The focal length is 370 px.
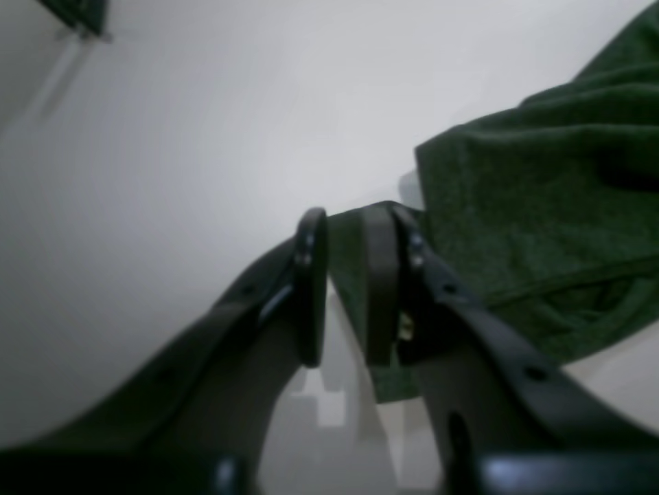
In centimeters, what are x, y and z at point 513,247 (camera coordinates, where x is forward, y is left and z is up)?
(15.4, -7.8, 0.0)

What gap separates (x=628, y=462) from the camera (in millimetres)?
37

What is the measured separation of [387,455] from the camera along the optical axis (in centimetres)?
16.5

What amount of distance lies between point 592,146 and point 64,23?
318 millimetres

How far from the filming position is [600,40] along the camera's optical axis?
0.17m

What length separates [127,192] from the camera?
0.739ft

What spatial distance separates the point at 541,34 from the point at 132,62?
237mm

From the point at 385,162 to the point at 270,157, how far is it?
62mm

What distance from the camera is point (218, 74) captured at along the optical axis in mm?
222

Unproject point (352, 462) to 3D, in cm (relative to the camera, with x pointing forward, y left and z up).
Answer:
(16.9, -1.1, -9.8)

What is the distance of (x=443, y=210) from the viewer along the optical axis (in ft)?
0.53

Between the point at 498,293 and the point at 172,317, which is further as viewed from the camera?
the point at 172,317

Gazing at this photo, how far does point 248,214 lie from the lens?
0.20m

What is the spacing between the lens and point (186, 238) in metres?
0.21

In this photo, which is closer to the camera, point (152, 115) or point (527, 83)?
point (527, 83)

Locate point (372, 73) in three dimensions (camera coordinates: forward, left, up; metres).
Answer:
(0.194, -0.023, 0.090)

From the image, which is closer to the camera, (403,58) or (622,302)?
(622,302)

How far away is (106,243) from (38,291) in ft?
0.18

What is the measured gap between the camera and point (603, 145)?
0.15m

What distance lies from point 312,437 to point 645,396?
14.3 centimetres
